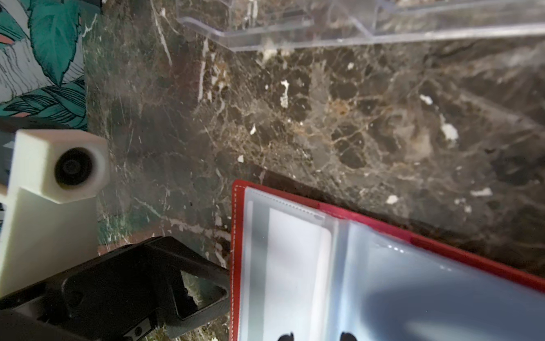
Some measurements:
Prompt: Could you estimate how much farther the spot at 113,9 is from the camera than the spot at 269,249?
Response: 221 mm.

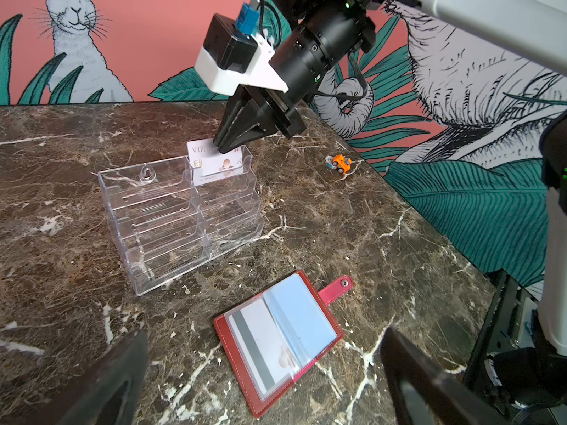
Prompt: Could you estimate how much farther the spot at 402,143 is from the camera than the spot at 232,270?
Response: 370 mm.

